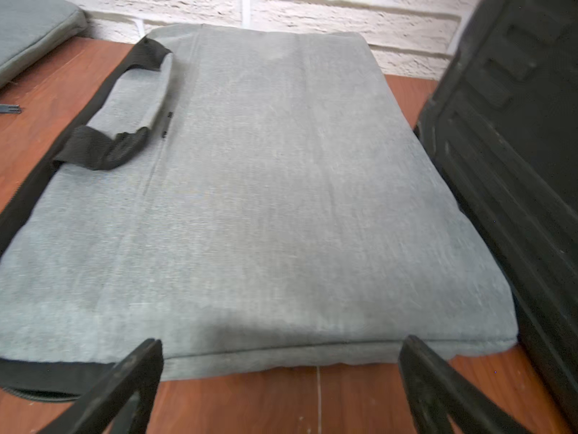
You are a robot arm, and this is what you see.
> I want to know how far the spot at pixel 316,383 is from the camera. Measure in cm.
13.4 cm
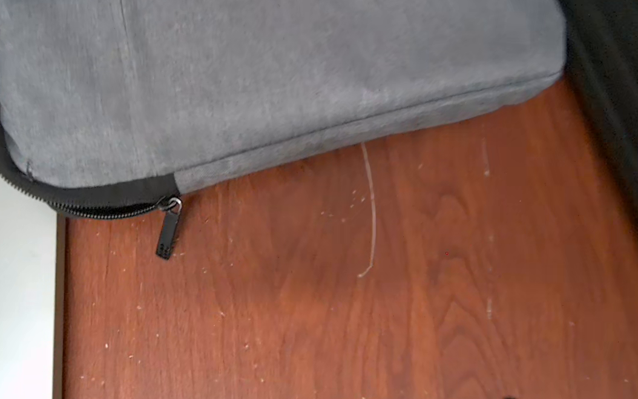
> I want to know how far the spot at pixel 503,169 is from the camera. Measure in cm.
24.1 cm
